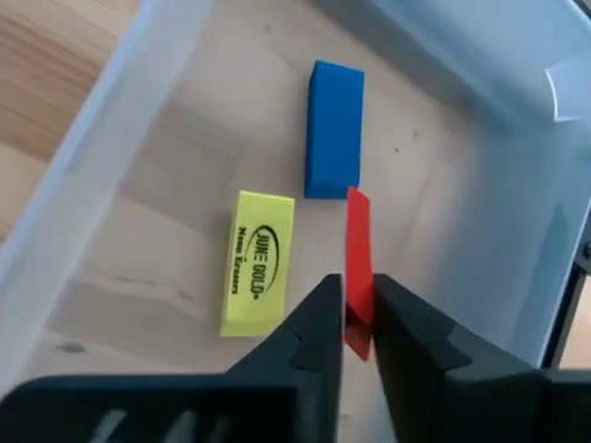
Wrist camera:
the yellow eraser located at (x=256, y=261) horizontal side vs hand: left
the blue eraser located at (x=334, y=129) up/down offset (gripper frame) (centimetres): up by 3.6
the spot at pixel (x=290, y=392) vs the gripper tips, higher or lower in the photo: lower
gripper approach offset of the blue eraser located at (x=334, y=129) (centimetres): 5.1
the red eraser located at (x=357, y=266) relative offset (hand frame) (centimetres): left by 0.2, up by 1.2, back by 0.9
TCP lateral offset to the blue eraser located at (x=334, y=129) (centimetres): left by 0.6
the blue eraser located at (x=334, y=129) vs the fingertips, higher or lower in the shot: higher
